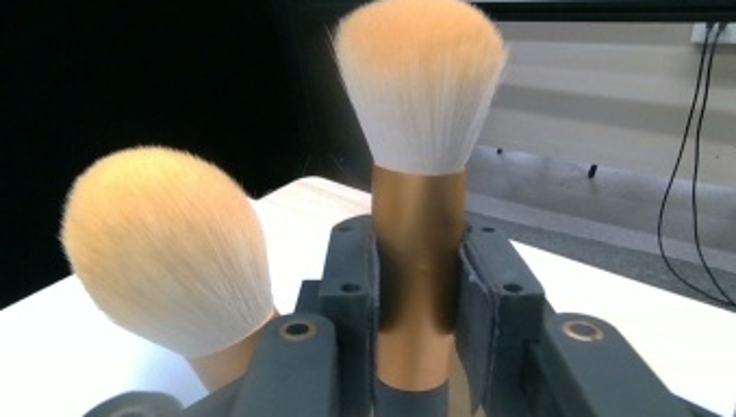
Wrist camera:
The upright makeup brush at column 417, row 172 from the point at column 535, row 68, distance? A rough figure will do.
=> 138 centimetres.
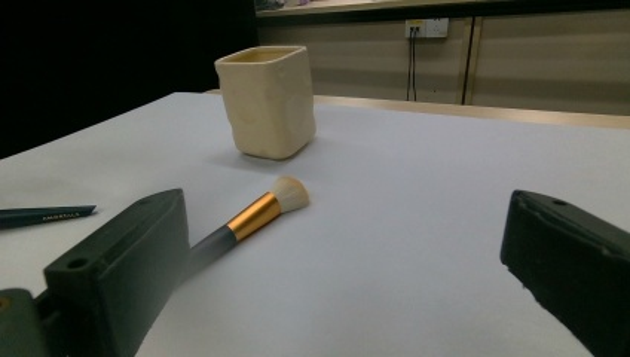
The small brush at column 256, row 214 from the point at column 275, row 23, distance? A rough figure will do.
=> 125 centimetres.
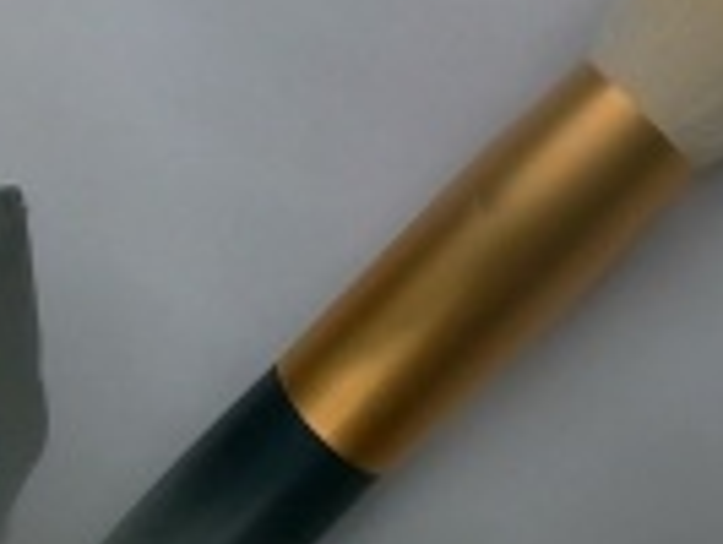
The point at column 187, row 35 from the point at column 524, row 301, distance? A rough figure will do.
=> 6 centimetres.
